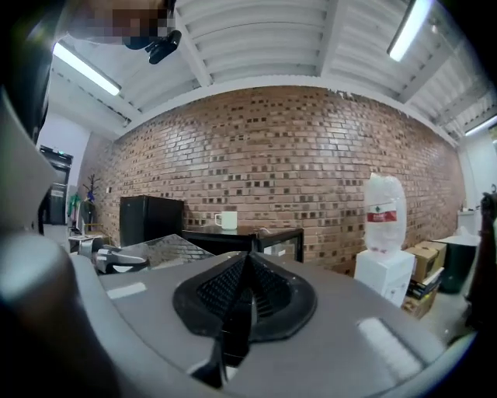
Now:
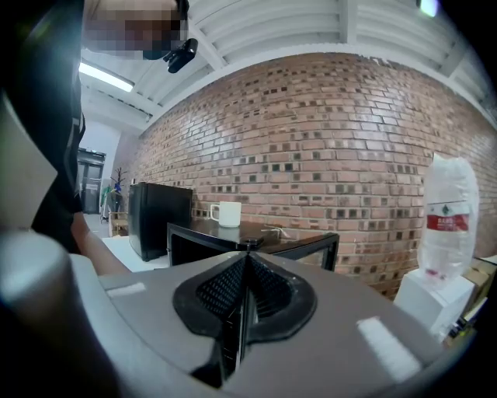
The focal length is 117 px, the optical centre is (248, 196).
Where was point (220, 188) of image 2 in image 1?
[211, 200]
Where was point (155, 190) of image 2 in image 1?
[152, 202]
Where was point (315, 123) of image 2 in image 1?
[286, 151]
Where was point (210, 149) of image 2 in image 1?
[200, 165]
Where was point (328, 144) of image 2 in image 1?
[294, 167]
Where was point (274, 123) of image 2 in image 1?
[255, 149]
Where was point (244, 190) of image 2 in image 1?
[232, 201]
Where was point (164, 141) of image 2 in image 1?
[147, 151]
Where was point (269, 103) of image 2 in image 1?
[251, 131]
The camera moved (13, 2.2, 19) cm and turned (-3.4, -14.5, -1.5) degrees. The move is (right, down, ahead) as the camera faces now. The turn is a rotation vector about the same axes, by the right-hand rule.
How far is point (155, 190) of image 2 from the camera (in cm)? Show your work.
Same point in image 1: (152, 202)
Lens distortion: too large to triangulate
Depth by eye ≈ 61.4 cm
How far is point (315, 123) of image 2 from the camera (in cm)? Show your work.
Same point in image 1: (286, 151)
Lens distortion: too large to triangulate
Depth by eye ≈ 56.2 cm
